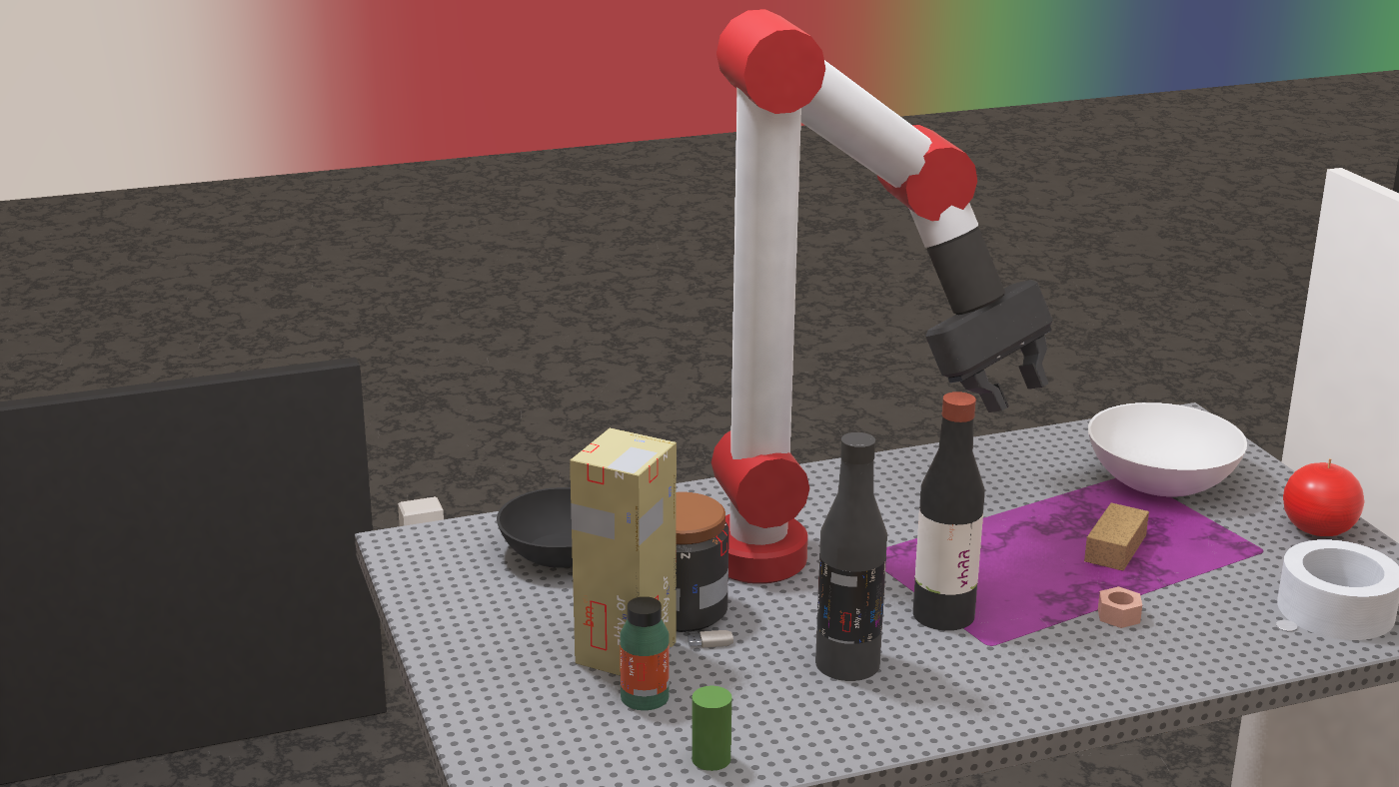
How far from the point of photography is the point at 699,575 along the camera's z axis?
1.70 m

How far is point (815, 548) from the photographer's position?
1.88 m

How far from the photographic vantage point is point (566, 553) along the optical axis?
1.80 metres

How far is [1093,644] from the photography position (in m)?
1.71

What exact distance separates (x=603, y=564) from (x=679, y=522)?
4.26 inches

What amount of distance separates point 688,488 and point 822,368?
8.616 ft

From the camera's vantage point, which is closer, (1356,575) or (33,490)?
(1356,575)

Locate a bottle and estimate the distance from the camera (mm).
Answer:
(851,569), 1606 mm

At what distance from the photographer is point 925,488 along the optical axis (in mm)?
1693

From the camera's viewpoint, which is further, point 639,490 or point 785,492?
point 785,492

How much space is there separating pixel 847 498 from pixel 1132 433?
0.60 m

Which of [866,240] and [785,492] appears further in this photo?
[866,240]

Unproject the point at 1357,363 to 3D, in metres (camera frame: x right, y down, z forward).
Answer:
(0.784, -0.036, 2.155)

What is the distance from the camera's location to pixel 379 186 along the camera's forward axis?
593.6 centimetres

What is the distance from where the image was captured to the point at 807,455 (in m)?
4.14

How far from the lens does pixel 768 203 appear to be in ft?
5.46

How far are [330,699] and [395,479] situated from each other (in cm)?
93.8

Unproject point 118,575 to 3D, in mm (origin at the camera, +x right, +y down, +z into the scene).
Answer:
(-938, 294, 2919)

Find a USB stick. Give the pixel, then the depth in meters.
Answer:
(711,638), 1.700 meters
